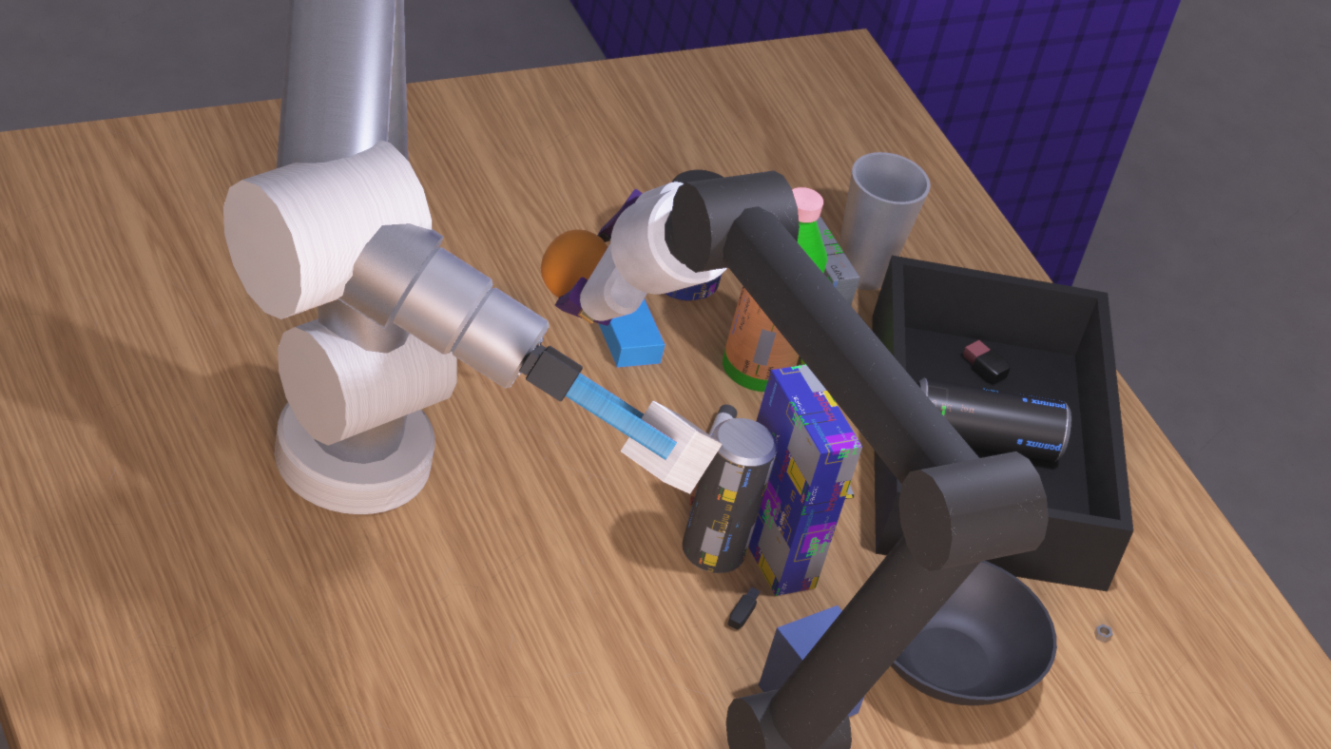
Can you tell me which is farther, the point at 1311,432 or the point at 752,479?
the point at 1311,432

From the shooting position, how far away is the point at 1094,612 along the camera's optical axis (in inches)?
92.61

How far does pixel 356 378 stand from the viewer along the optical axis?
7.172ft

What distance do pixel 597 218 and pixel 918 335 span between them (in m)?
0.315

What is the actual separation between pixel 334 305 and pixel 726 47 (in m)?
0.777

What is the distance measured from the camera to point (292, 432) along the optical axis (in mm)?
2280

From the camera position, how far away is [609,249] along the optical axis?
219.1 cm

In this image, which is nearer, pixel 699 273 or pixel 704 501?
pixel 699 273

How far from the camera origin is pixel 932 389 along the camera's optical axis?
2433mm

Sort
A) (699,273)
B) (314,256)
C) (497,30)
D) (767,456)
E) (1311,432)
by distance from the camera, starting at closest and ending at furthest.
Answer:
(314,256)
(699,273)
(767,456)
(1311,432)
(497,30)

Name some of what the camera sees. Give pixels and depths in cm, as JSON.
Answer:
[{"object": "can", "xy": [729, 496], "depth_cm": 223.8}, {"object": "nut", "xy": [1104, 630], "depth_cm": 233.5}]

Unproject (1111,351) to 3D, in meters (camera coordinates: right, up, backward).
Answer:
(0.393, 0.021, -2.485)

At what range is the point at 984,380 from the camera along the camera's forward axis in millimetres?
2535

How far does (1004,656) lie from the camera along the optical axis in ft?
7.498

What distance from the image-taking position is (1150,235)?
374.2cm

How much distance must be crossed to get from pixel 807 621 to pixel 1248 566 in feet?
1.509

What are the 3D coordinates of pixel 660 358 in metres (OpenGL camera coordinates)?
(-0.005, 0.014, -2.470)

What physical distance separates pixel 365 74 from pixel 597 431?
539 millimetres
